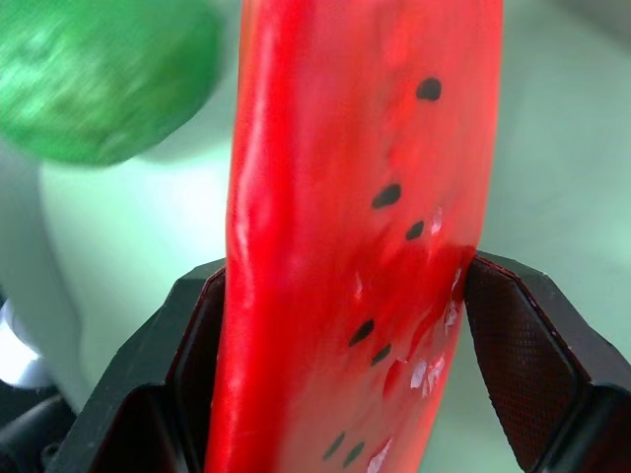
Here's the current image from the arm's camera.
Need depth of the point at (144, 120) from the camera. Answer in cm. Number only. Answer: 10.8
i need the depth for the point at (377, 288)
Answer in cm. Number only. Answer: 6.5
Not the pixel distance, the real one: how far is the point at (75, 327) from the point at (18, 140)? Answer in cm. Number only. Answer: 7.5
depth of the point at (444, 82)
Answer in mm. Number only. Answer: 67
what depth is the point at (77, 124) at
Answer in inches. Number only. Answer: 4.0
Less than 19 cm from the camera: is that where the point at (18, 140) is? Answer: yes
